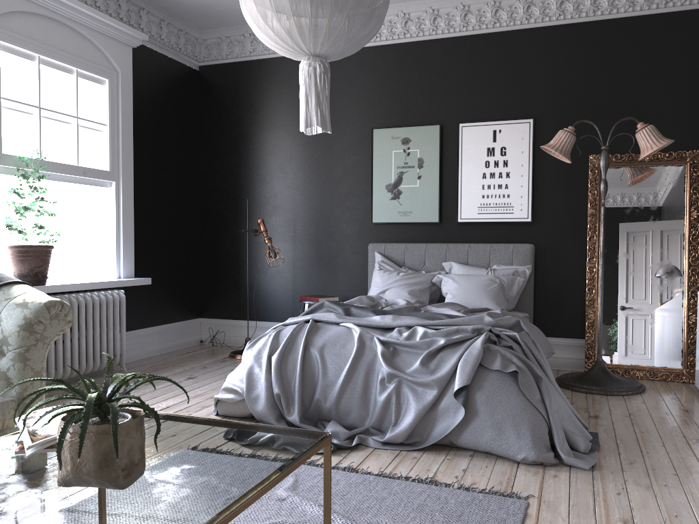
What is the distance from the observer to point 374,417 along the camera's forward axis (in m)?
3.92

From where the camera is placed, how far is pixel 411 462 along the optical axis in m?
3.53

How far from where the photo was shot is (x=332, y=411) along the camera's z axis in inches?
159

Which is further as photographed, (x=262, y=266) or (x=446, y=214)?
(x=262, y=266)

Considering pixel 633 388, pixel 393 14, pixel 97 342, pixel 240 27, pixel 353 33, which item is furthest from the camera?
pixel 240 27

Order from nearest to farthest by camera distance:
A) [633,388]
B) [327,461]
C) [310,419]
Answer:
[327,461]
[310,419]
[633,388]

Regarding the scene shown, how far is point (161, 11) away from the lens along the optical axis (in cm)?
677

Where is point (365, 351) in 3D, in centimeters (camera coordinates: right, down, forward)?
(11, 53, 414)

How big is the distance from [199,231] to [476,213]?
3.51 m

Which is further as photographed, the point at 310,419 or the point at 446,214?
the point at 446,214

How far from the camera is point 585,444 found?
3749 millimetres

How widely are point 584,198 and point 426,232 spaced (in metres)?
1.66

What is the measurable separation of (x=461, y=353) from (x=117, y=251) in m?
3.94

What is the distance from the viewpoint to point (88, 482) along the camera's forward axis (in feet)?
5.55

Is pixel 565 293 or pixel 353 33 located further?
pixel 565 293

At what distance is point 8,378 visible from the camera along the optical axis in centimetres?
337

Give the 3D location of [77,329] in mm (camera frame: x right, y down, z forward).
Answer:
(-2407, 488, 5355)

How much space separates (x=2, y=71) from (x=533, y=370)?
4731 millimetres

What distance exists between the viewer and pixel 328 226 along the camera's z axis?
7.11 meters

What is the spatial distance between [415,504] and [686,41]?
5228 mm

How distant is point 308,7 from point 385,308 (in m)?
2.91

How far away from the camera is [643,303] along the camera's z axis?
584 cm

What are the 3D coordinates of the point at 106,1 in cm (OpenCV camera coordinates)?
(-244, -274, 608)
